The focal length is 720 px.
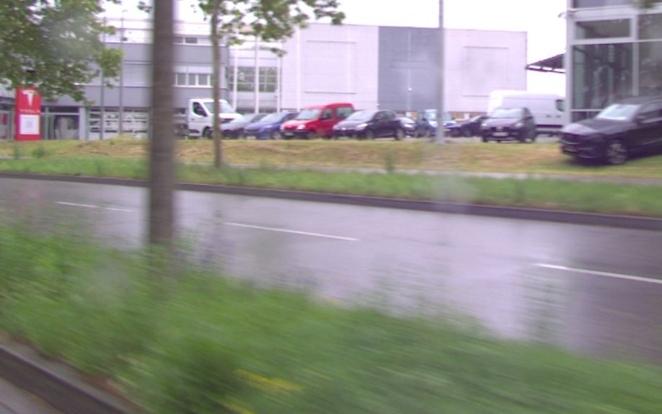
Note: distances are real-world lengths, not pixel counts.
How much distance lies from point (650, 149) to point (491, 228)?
1130cm

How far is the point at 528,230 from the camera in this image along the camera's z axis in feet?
36.8

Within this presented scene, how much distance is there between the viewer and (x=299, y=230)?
1116 centimetres

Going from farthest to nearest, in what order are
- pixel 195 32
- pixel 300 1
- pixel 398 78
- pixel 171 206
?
pixel 195 32 > pixel 398 78 > pixel 300 1 > pixel 171 206

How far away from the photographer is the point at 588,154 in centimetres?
1895

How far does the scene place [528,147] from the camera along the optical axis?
2361 centimetres

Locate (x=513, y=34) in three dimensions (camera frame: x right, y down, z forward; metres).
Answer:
(16.89, -15.59, 64.43)

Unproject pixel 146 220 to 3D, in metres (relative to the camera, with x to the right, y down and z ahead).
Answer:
(-3.03, 0.18, 12.92)

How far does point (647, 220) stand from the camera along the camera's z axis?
970cm

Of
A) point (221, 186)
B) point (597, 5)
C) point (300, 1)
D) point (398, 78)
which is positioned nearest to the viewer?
point (221, 186)

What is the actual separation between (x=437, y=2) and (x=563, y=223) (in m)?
17.0

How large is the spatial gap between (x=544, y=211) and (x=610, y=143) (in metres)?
9.16

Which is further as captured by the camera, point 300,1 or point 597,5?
point 597,5

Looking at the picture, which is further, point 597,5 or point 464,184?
point 597,5

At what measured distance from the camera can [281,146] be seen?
96.3ft

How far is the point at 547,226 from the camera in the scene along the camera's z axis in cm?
1057

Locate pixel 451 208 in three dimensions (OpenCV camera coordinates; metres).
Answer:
(2.09, 0.04, 12.34)

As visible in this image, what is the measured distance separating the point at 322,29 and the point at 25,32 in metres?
33.9

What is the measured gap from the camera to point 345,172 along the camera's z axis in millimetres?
19752

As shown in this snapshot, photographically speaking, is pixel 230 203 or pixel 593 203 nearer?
pixel 593 203

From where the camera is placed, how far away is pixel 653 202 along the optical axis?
1042 cm

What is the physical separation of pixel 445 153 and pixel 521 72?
4461cm

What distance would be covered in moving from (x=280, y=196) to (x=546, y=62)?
3816cm
